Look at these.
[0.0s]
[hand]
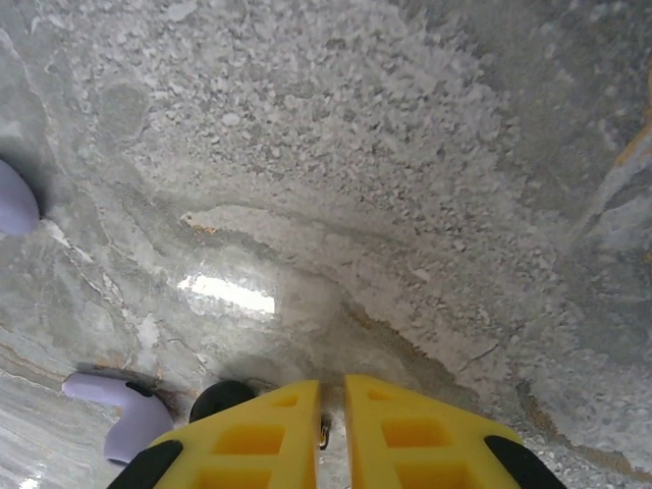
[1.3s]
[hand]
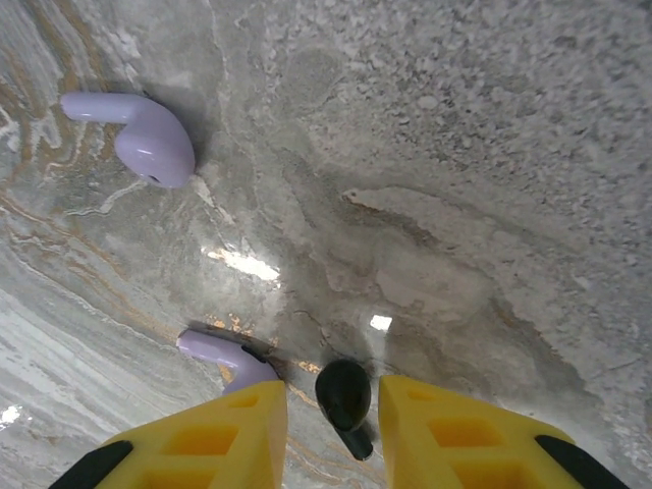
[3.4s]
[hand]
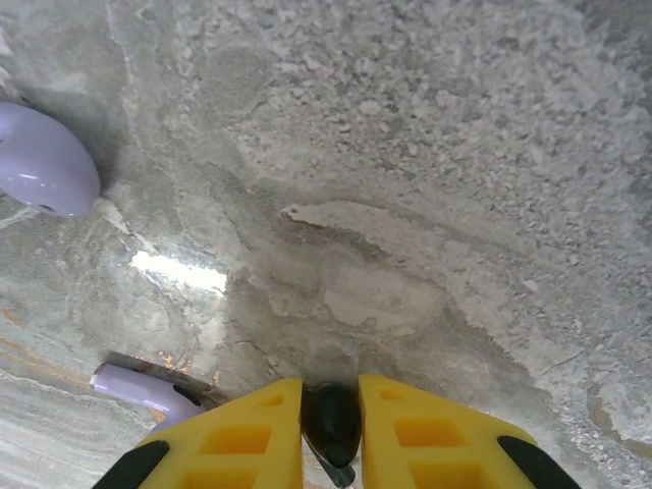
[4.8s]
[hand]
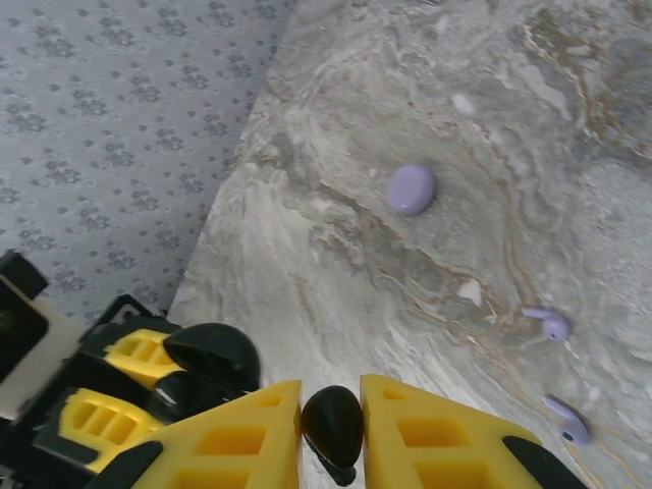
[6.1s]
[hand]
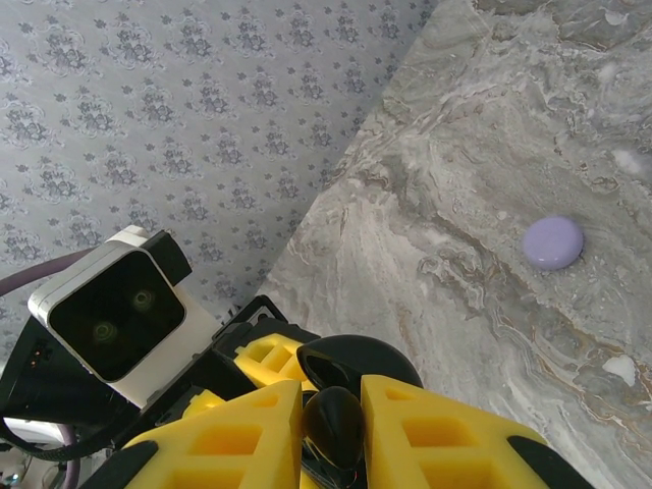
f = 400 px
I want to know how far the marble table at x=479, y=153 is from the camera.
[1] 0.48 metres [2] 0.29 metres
1
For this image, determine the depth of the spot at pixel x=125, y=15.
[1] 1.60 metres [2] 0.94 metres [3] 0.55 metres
3
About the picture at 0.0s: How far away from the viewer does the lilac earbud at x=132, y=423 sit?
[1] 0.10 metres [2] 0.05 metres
1
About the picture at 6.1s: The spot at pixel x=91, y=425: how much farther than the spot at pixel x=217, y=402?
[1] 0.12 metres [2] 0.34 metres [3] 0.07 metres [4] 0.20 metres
3
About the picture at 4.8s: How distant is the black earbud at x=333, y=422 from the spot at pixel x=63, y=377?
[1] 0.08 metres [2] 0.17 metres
2
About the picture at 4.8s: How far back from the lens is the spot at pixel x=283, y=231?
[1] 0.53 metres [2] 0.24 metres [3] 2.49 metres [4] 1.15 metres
1
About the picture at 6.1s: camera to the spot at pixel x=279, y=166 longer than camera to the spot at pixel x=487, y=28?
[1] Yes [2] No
1
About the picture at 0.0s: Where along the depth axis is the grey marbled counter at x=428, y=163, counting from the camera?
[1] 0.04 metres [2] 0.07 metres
2
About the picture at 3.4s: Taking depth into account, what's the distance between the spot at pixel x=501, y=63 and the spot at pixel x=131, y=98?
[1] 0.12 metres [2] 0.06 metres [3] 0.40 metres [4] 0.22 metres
2
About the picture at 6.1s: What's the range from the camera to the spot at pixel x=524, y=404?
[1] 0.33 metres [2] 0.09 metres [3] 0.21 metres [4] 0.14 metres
1
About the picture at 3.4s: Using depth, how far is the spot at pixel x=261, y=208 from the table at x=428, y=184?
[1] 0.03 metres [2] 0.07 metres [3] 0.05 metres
1
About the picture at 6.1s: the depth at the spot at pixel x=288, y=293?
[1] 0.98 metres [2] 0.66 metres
2
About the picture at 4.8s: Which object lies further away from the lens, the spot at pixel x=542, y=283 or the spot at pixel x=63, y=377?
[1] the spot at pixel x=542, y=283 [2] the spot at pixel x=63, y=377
1
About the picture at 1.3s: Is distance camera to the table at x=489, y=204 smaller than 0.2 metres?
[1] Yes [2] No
1
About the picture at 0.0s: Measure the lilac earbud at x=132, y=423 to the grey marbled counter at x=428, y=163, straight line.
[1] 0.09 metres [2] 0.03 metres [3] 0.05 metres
1
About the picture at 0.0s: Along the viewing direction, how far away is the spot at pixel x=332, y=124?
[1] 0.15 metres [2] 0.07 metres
2
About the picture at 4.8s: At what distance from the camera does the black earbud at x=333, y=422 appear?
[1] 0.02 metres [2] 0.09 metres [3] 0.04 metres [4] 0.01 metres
2
